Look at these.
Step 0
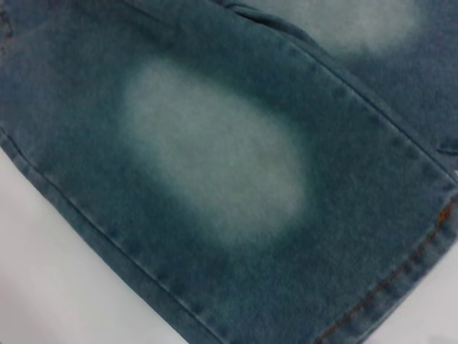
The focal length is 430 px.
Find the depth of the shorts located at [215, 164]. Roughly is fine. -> 33 centimetres.
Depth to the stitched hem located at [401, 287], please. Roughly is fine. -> 27 centimetres.
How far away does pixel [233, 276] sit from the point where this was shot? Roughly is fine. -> 29 centimetres.
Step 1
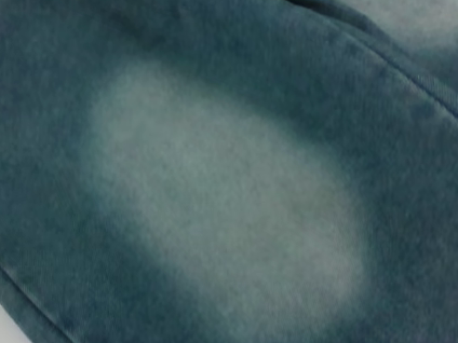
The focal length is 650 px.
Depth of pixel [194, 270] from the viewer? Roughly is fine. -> 31 centimetres.
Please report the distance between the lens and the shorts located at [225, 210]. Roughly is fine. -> 32 centimetres.
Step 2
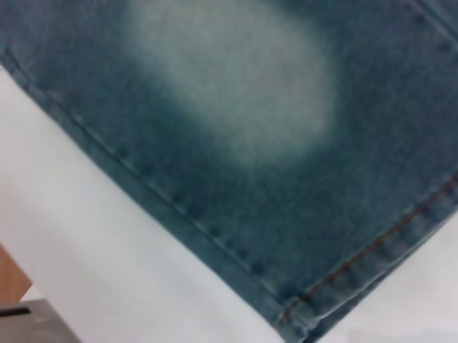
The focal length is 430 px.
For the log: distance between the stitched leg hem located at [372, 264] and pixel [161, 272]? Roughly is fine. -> 13 centimetres.
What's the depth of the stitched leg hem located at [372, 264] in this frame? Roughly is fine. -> 24 centimetres.
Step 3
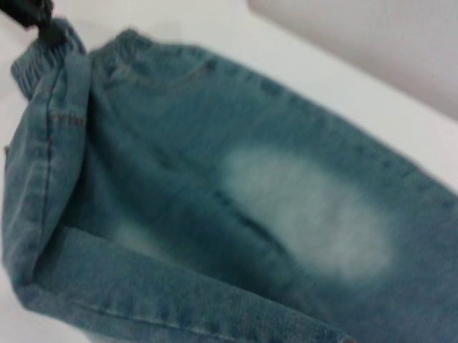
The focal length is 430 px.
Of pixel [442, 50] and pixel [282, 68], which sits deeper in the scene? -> Pixel [282, 68].
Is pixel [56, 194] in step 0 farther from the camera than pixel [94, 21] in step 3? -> No.
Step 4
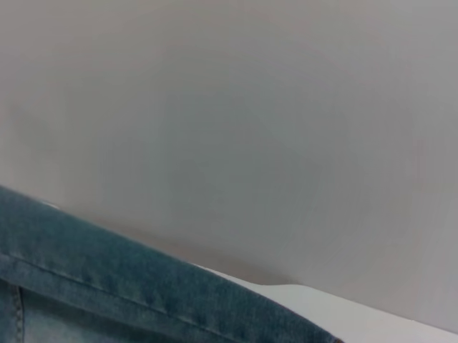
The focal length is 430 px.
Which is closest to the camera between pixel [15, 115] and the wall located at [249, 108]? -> The wall located at [249, 108].
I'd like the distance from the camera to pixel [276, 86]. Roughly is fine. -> 42 centimetres.
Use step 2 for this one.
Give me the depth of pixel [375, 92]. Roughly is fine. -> 26 centimetres.
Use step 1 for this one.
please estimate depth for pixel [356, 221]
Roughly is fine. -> 30 centimetres.
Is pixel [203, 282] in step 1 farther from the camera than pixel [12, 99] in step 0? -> No.
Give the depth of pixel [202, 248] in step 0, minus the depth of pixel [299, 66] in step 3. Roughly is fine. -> -22 centimetres.
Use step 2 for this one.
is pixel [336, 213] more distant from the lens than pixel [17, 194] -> No.
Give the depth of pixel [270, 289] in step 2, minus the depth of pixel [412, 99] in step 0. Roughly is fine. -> -5 centimetres.
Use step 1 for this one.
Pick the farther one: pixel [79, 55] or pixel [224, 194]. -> Pixel [79, 55].
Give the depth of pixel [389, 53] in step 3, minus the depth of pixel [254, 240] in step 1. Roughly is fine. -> 17 centimetres.
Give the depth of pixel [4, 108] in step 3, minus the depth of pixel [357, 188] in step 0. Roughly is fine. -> 19 centimetres.
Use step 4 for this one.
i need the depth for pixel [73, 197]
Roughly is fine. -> 64 centimetres.
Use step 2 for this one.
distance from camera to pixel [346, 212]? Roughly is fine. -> 25 centimetres.
